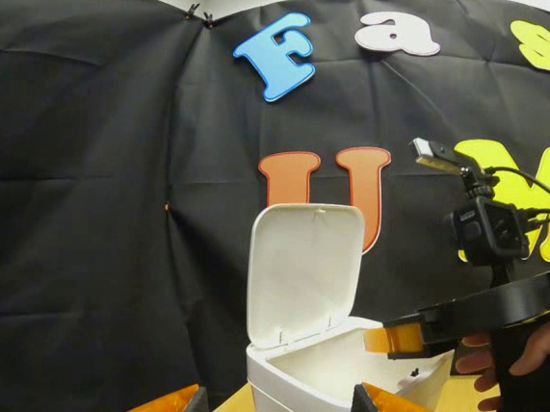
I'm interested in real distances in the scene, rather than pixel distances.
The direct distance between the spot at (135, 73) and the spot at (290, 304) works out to 840 millimeters.
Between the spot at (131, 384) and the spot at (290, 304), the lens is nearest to the spot at (290, 304).
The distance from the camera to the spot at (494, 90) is 572 millimeters.
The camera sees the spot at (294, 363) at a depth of 340 millimeters.
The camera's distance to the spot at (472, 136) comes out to 582 millimeters.
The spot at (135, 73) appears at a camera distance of 766 millimeters.
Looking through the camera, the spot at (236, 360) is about 766 millimeters away.
